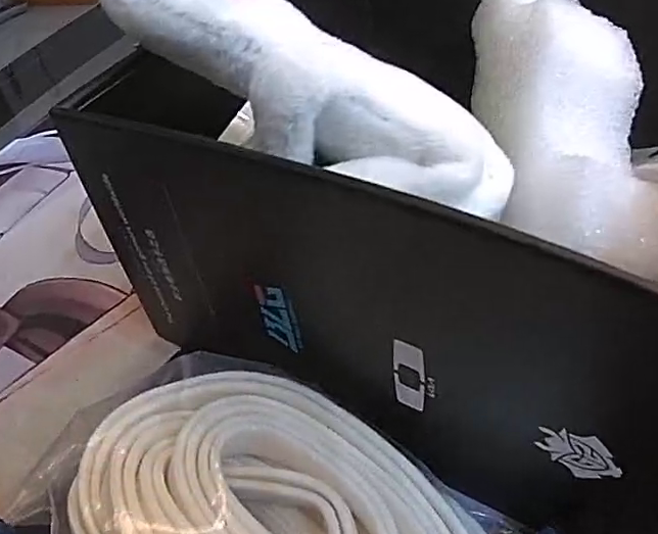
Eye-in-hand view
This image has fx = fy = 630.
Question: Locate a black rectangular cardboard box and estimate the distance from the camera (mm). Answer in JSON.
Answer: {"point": [552, 402], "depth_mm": 88}

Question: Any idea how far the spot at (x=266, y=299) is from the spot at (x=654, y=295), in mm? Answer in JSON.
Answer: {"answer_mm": 73}

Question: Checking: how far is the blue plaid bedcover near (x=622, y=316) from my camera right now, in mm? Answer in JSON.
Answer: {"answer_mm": null}

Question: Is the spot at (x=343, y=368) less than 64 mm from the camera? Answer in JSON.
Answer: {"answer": false}

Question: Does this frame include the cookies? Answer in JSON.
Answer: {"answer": false}

